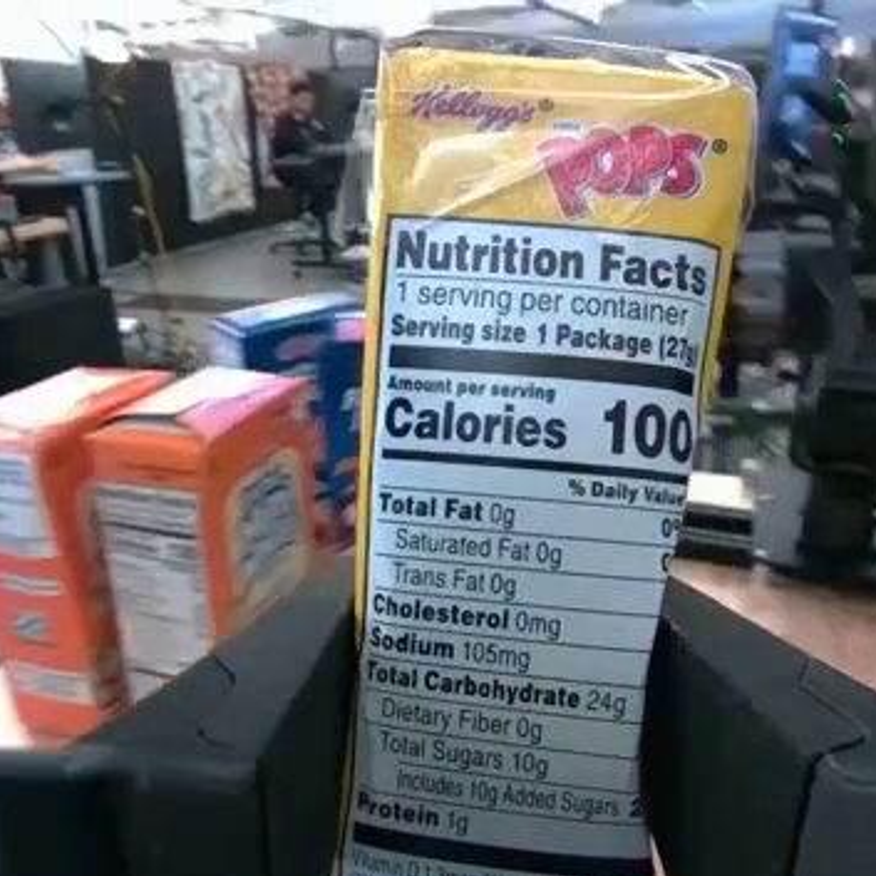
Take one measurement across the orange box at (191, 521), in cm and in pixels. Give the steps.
True size ≈ 7.7 cm
Opposite edges: (102, 534), (311, 505)
Size in the image = sqrt((311 - 102)^2 + (534 - 505)^2) = 211 px
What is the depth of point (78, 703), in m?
0.28
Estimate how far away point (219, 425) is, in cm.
24.7
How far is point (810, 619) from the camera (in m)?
0.60
